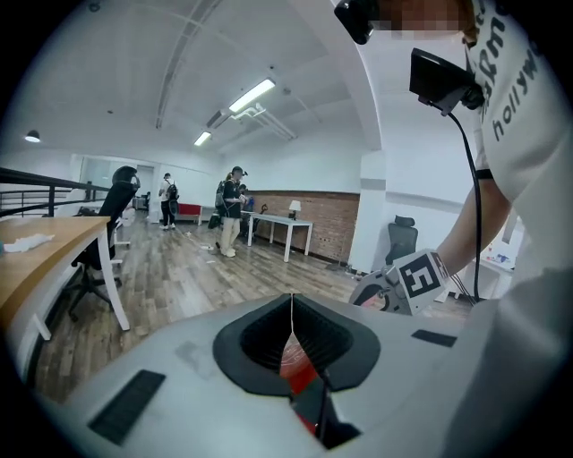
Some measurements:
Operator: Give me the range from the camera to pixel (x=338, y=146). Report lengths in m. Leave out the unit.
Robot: 2.426
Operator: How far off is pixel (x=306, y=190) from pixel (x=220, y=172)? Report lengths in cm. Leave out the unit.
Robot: 432.5
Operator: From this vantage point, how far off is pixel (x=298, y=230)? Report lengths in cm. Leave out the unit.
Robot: 312.3
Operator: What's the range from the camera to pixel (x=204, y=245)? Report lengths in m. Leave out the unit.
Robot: 2.512
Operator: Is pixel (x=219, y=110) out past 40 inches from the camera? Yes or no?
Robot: yes
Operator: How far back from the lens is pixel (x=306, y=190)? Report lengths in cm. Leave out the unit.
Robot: 289.6
